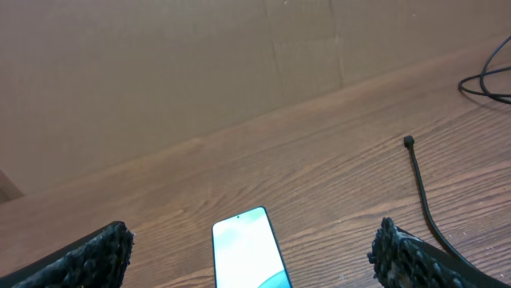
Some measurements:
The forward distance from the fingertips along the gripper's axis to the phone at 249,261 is 0.126 metres.
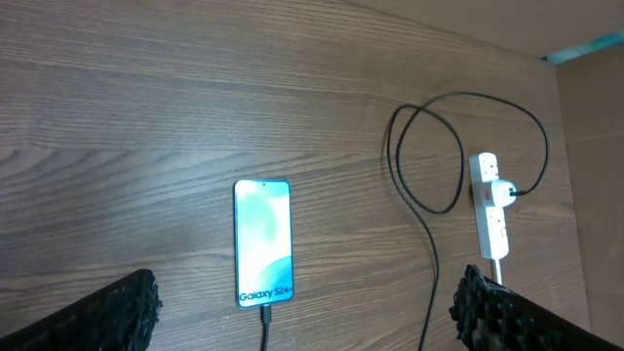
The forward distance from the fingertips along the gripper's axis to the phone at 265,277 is 0.235 metres.
